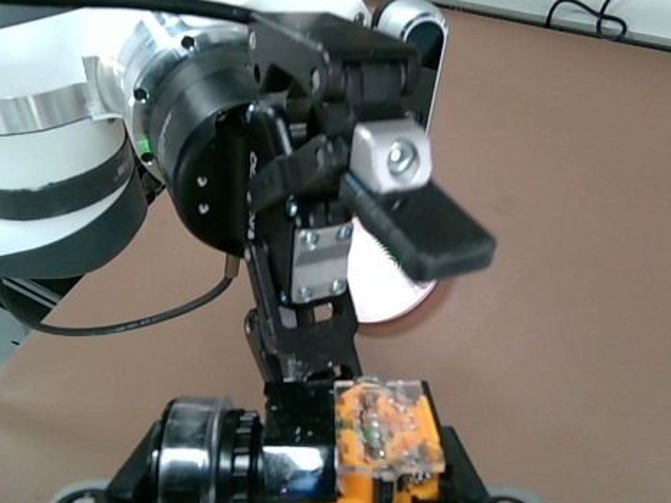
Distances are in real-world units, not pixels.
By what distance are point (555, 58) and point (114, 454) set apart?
87.4 centimetres

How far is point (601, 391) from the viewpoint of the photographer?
1.749 ft

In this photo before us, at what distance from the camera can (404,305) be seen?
0.69 metres

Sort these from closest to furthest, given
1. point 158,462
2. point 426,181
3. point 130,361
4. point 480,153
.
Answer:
point 158,462 < point 426,181 < point 480,153 < point 130,361

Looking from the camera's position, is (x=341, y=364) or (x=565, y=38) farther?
(x=565, y=38)

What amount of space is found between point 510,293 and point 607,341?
117 mm

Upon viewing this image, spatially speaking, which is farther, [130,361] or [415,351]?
[130,361]

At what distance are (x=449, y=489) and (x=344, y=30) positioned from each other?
0.14 m

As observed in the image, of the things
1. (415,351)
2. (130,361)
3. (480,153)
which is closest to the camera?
(415,351)

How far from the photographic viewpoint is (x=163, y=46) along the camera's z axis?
238 millimetres

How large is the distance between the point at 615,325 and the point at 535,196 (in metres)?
0.20

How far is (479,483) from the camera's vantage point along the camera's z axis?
125 millimetres

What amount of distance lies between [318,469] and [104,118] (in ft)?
0.72

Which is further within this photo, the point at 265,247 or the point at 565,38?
the point at 565,38

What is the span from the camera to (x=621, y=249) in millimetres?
597

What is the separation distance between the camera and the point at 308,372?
24.9 cm

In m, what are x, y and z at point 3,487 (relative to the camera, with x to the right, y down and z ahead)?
(-0.545, 0.388, 0.919)

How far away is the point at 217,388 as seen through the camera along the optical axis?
0.79m

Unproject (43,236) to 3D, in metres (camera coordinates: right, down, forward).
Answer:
(-0.156, -0.008, 0.299)

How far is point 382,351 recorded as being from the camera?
2.248 ft

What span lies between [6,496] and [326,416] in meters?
1.00

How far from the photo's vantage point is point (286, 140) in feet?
0.65

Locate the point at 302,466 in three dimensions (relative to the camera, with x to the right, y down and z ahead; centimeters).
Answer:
(-0.7, 4.8, 12.4)
